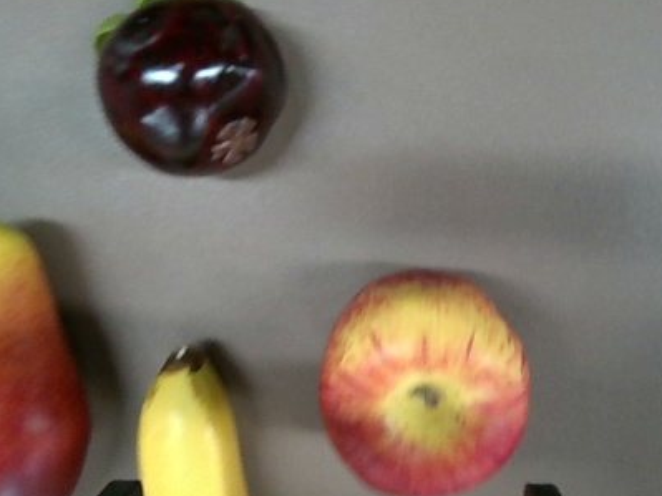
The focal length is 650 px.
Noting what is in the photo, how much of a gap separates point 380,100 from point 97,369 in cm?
15.9

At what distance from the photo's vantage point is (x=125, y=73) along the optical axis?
20.3cm

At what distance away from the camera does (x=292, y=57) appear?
0.25 meters

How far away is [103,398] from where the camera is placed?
27.2cm

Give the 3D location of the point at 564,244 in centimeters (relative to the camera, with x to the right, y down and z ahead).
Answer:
(9.2, -0.1, 24.8)

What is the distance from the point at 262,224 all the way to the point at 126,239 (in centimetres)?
5.5

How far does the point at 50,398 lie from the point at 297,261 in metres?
0.10

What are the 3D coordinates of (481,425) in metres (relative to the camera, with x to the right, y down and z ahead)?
(0.047, 0.055, 0.196)

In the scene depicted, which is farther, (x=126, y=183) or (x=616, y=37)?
(x=126, y=183)

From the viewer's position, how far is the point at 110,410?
27.2cm

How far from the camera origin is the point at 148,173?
25.7cm

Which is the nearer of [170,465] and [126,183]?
[170,465]

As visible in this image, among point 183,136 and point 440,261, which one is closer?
point 183,136

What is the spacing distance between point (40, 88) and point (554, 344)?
22.5cm

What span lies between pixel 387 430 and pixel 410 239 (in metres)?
0.08

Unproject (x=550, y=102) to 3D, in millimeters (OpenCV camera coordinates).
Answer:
(83, -55, 241)

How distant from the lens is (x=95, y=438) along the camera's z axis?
274 millimetres

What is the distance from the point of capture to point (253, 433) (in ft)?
0.88

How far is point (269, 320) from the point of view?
0.26m

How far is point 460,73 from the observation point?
24.3 centimetres

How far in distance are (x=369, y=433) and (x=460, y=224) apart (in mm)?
93
